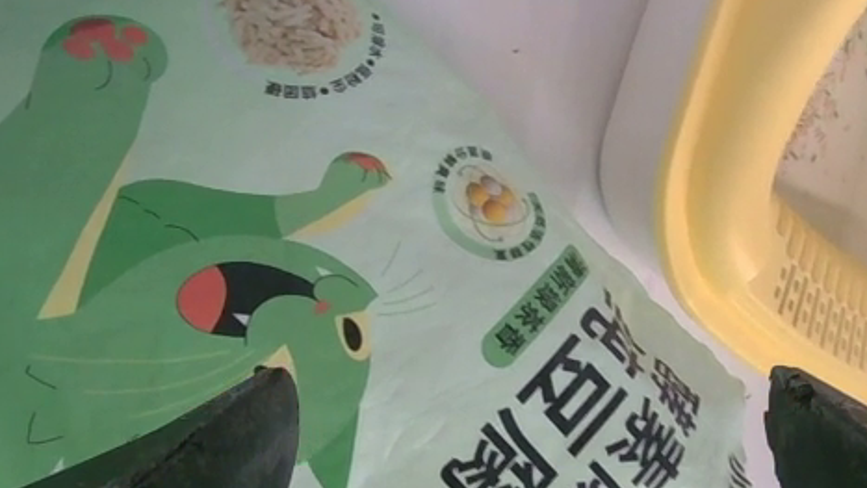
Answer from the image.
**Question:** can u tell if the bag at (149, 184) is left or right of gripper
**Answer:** Left

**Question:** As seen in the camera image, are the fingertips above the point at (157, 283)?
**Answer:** No

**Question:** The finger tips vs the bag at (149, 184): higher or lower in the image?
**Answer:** Lower

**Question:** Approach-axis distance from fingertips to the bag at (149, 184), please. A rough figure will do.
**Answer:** 0.07 metres

